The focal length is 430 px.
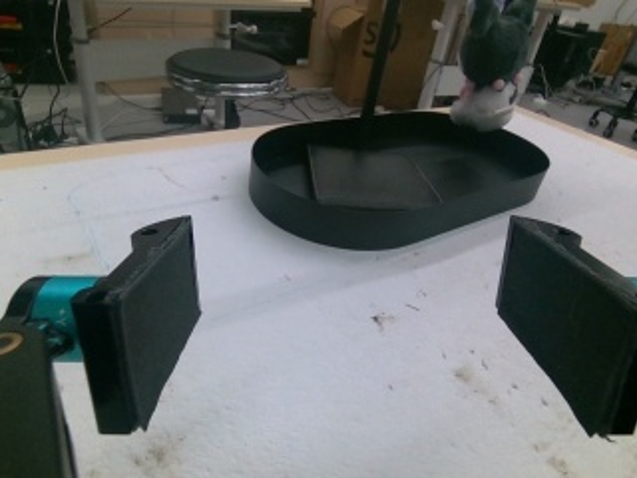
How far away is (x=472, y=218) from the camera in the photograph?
1.117 feet

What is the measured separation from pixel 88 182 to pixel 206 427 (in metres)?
0.224

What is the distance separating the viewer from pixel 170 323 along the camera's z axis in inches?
3.53

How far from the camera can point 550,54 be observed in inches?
138.80

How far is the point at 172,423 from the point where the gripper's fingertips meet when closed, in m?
0.113

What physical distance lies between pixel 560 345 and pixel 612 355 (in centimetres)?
1.4

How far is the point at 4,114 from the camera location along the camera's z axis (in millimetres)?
1303

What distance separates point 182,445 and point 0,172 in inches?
10.51

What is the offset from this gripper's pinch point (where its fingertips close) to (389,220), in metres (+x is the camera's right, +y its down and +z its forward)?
(0.038, -0.020, 0.169)

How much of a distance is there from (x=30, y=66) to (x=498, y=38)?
2426 millimetres

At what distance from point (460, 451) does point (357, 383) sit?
0.169 feet

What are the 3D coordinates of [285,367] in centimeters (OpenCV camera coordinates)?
(-1.6, 6.1, 20.5)

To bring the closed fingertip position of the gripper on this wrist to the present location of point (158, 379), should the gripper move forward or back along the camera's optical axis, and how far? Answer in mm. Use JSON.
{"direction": "back", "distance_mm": 31}

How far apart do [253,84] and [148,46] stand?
0.836 meters

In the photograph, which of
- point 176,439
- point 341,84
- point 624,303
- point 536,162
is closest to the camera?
point 624,303

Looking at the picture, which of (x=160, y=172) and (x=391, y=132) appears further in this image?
(x=391, y=132)

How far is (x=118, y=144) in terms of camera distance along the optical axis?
0.377 m

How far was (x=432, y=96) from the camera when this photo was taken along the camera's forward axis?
231.2cm

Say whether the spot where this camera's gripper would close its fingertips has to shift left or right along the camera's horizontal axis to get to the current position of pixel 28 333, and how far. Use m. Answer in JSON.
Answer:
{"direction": "left", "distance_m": 0.052}

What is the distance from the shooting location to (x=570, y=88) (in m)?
3.579

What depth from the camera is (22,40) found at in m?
2.037

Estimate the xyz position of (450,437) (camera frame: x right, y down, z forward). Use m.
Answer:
(0.057, 0.085, 0.186)

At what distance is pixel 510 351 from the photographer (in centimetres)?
23.3

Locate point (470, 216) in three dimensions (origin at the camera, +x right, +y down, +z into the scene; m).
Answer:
(0.117, -0.018, 0.335)

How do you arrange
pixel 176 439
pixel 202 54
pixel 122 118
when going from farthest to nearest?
pixel 122 118 → pixel 202 54 → pixel 176 439

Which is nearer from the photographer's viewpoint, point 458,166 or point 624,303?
point 624,303

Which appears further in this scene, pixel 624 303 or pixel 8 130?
pixel 8 130
